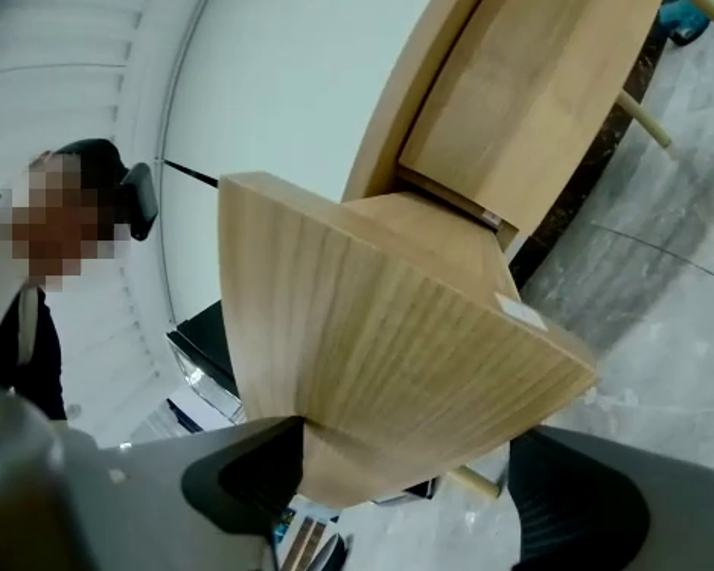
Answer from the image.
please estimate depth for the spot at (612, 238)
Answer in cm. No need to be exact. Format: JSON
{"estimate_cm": 35}

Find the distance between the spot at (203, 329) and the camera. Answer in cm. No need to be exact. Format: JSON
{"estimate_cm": 79}

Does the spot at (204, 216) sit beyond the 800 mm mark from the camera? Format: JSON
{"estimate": true}

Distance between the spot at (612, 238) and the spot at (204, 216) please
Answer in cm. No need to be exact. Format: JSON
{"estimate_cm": 209}

